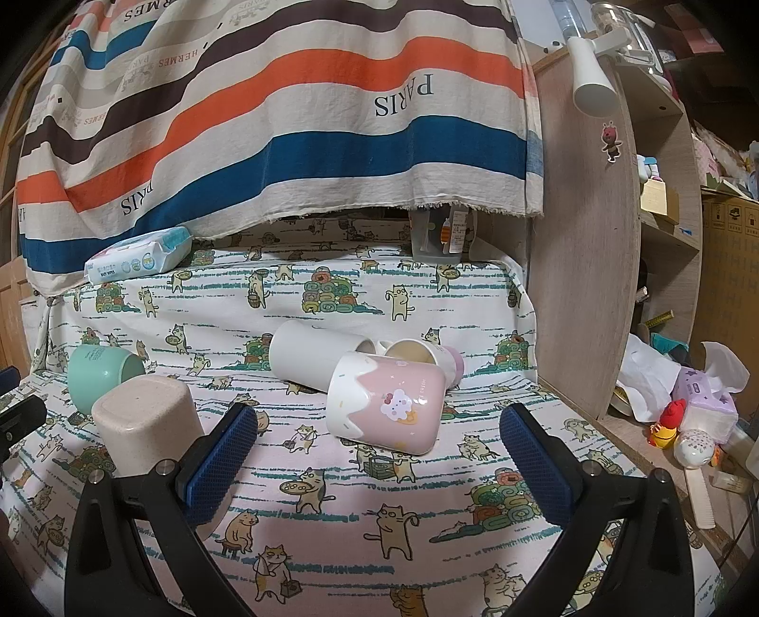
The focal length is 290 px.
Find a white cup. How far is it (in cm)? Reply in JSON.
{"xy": [304, 354], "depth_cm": 32.9}
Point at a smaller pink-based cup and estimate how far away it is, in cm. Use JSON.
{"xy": [383, 401], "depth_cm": 22.2}
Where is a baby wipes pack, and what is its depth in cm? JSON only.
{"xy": [151, 253], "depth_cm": 33.6}
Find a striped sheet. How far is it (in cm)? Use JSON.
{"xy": [217, 116], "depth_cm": 31.8}
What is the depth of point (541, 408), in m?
0.311
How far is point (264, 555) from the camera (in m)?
0.134
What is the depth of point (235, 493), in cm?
18.4
